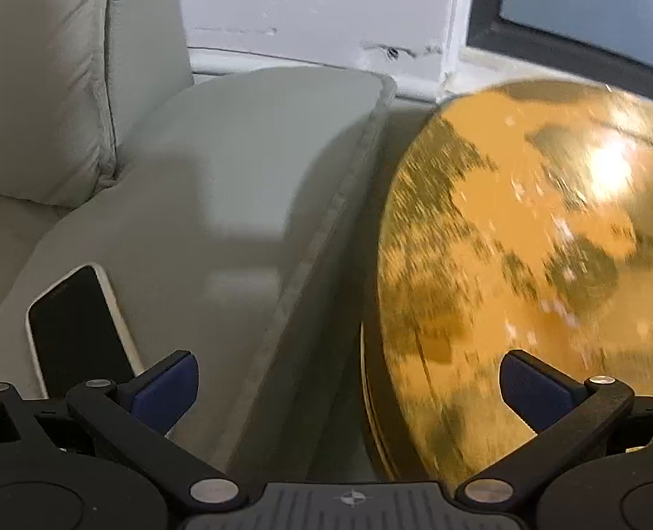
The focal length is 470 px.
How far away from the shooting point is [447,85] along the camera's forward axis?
510 mm

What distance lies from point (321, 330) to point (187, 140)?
21.8cm

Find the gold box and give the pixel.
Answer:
(601,291)

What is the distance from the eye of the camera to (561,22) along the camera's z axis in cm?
47.3

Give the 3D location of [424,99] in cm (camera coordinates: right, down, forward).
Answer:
(11.2, -19.0, 51.1)

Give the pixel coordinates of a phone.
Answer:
[81,335]

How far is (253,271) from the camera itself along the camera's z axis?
33.1cm

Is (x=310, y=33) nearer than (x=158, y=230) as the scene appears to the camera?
No

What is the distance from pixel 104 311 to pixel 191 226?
0.312 feet

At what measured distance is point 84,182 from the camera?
1.418 ft

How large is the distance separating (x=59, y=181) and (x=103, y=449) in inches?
17.41

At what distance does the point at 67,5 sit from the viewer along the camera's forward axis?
33.7cm

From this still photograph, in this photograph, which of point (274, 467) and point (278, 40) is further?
point (278, 40)

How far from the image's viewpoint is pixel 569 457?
0.214ft

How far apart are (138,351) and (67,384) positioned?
57 mm

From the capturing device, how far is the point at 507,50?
1.704 ft

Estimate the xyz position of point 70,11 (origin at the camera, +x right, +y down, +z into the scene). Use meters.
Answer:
(-0.241, -0.229, 0.341)

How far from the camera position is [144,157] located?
415 millimetres

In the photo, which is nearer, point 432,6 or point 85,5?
point 85,5
